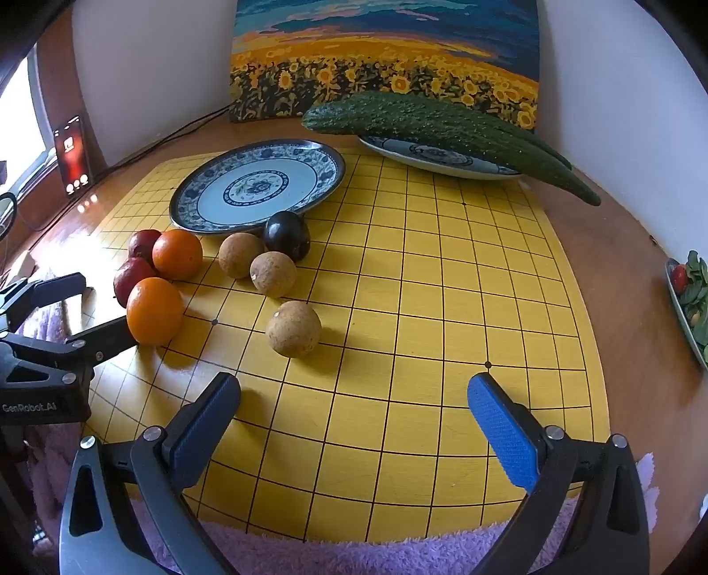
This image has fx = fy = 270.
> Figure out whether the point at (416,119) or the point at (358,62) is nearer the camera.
The point at (416,119).
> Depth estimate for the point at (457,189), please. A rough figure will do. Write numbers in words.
Twenty-one centimetres.
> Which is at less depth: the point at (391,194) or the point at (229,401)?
The point at (229,401).
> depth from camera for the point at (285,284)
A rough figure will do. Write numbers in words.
Thirteen centimetres.
